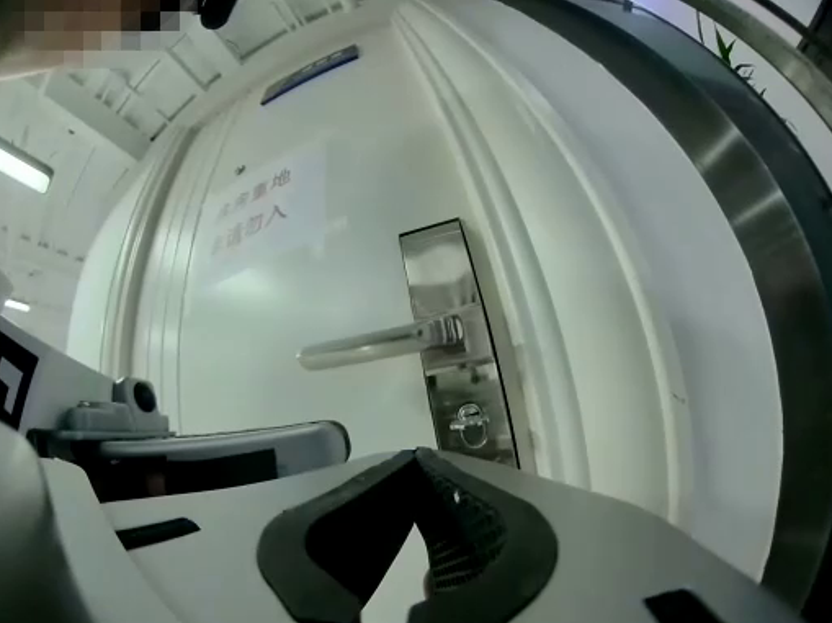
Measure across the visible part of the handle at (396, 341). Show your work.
True size: about 12.7 cm
Endpoints: (300, 360), (463, 328)
Size in the image = sqrt((463 - 300)^2 + (360 - 328)^2) = 166 px
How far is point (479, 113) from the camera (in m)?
0.236
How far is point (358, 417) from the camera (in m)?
0.240
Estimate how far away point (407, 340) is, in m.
0.170
